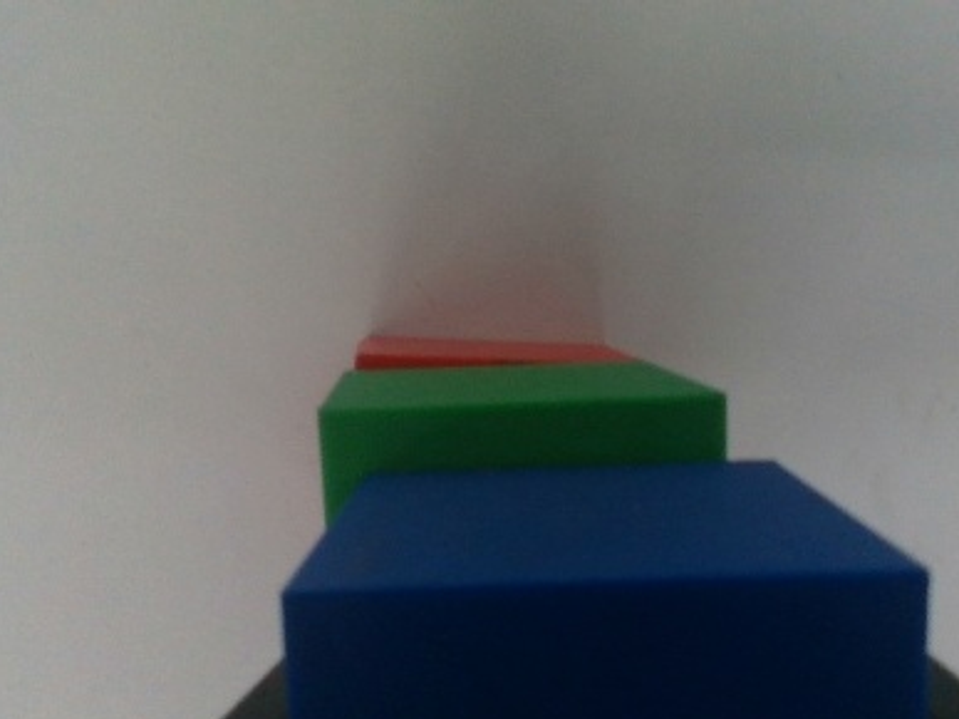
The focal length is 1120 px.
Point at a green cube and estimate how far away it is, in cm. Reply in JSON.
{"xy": [514, 425], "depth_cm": 14.7}
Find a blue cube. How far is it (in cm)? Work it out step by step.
Location: (605, 670)
Endpoints: (286, 676), (928, 676)
Size in pixels = 928 - 286 = 642 px
True size: about 5.3 cm
Depth = focal length * true size / size in pixels = 1120 * 5.3 / 642 = 9.2 cm
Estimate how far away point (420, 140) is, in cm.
22.3
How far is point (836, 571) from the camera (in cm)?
9.5
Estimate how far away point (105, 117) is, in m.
0.216
